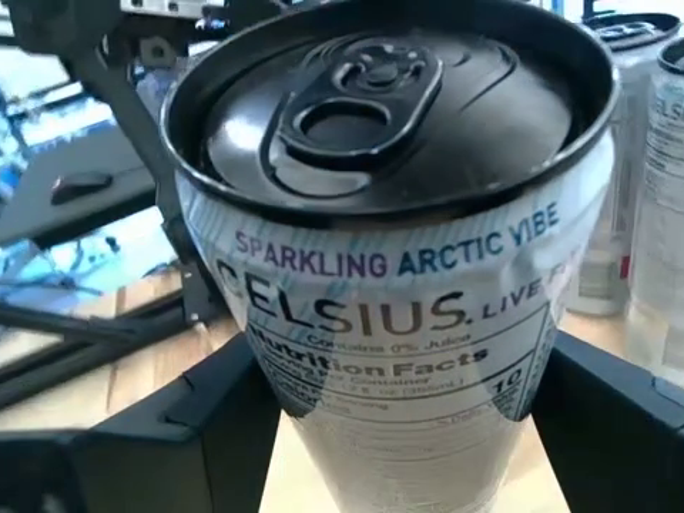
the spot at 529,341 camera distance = 0.066 m
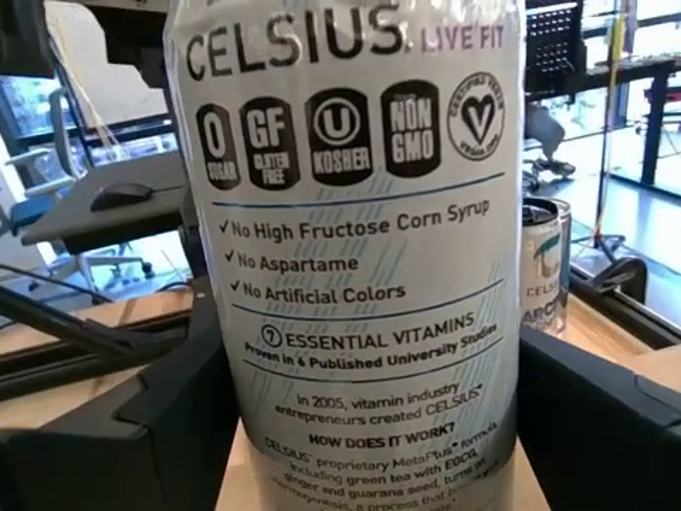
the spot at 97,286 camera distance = 2.851 m
